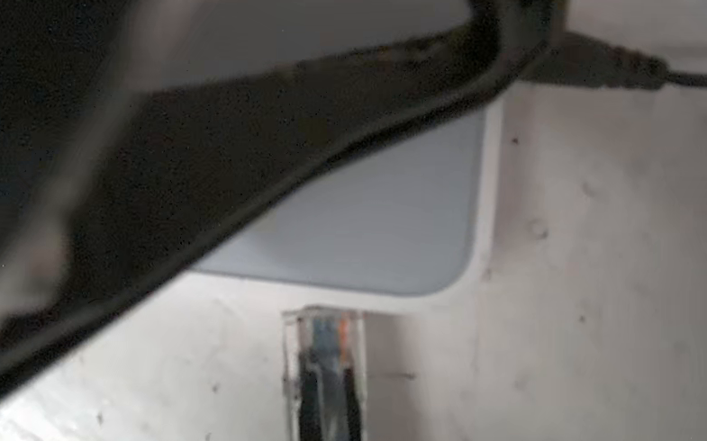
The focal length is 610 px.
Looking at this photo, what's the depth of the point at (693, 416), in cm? 10.6
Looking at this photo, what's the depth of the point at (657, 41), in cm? 11.1
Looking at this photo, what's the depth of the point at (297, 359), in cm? 9.2
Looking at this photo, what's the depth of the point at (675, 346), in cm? 10.7
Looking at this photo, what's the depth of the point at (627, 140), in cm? 10.9
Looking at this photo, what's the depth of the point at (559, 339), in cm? 10.6
